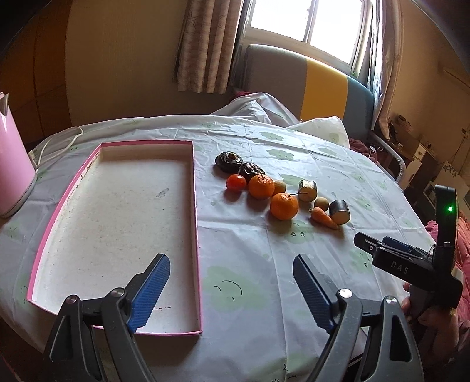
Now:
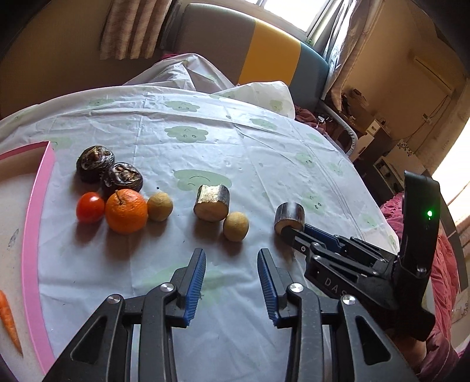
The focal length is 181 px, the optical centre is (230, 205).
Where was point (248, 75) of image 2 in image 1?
[306, 110]
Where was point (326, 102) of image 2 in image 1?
[375, 131]
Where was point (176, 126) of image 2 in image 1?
[273, 149]
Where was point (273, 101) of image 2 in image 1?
[331, 134]
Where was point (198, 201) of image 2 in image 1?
[302, 187]
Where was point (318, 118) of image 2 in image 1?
[370, 148]
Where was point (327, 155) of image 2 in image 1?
[374, 175]
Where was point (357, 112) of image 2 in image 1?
[404, 139]
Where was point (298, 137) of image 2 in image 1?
[351, 161]
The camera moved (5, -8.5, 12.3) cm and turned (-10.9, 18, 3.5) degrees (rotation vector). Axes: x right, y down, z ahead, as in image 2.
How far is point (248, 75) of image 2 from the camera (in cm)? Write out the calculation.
In image 1: (306, 110)
Lens distortion: too large to triangulate
Depth by eye ≈ 83.8 cm
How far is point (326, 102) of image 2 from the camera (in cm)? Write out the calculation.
In image 1: (375, 131)
Lens distortion: too large to triangulate
Depth by eye ≈ 114.6 cm
